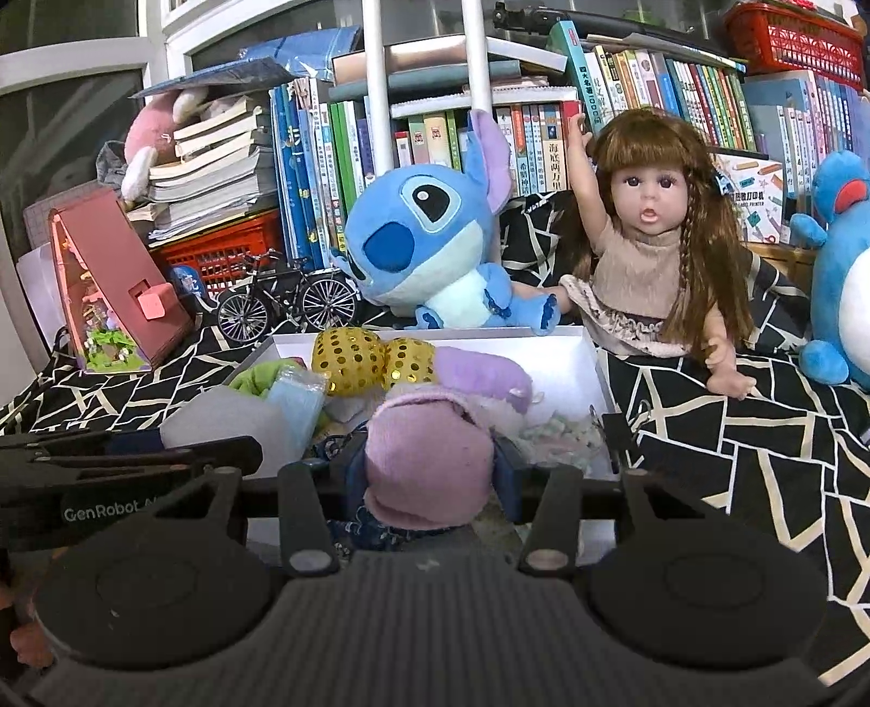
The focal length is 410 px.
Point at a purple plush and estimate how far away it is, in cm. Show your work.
Location: (479, 370)
Opposite edges: (434, 359), (531, 391)
Span in the image = sqrt((531 - 434)^2 + (391 - 359)^2) = 102 px
True span: about 6.8 cm
Depth = focal length * true span / span in the image = 410 * 6.8 / 102 = 27.3 cm
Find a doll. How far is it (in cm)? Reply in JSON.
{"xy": [647, 240], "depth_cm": 29.2}
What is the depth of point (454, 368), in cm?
25.9
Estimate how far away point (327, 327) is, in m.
0.458
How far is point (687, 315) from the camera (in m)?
0.295
